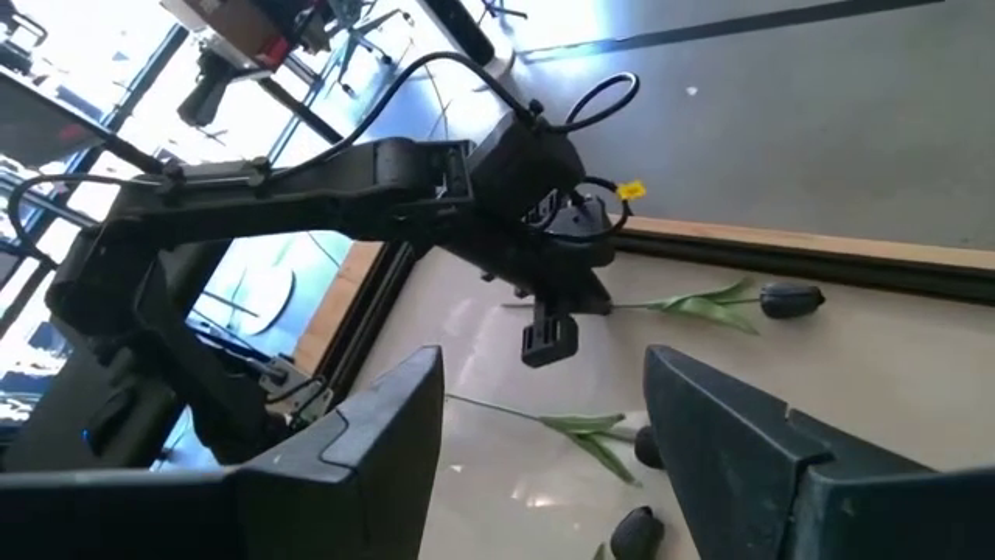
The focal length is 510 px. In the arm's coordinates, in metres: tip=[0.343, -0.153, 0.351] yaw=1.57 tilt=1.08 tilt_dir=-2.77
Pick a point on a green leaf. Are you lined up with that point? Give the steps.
Green leaf: at (585, 441)
Where the gripper would land if it went straight down: (812, 545)
Error right in the picture ≈ -0.164 m
Error up in the picture ≈ 0.100 m
Picture right, in the arm's axes = (cos(yaw), sin(yaw)) = (cos(1.57), sin(1.57)) = (0.001, 1.000)
Picture up, in the arm's axes = (-sin(yaw), cos(yaw)) = (-1.000, 0.001)
Move = error right × picture right + error up × picture up = -0.164 × (0.001, 1.000) + 0.100 × (-1.000, 0.001) = (-0.100, -0.164) m
New position = tip + move = (0.343, -0.153) + (-0.100, -0.164) = (0.243, -0.317) m
Length of the move = √((-0.100)² + (-0.164)²) = 0.192 m
Lined up (within 0.02 m)? 0.192 ≥ 0.02, so no
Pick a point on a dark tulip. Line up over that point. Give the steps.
Dark tulip: at (789, 301)
Where the gripper would land if it went straight down: (812, 545)
Error right in the picture ≈ 0.040 m (measured in the arm's xy plane; from this camera angle, the point appears left of the landing spot)
Error up in the picture ≈ 0.169 m
Picture right, in the arm's axes = (cos(yaw), sin(yaw)) = (cos(1.57), sin(1.57)) = (0.001, 1.000)
Picture up, in the arm's axes = (-sin(yaw), cos(yaw)) = (-1.000, 0.001)
Move = error right × picture right + error up × picture up = 0.040 × (0.001, 1.000) + 0.169 × (-1.000, 0.001) = (-0.169, 0.040) m
New position = tip + move = (0.343, -0.153) + (-0.169, 0.040) = (0.174, -0.113) m
Length of the move = √((-0.169)² + 0.040²) = 0.174 m
Lined up before moving (within 0.02 m)? 0.174 ≥ 0.02, so no
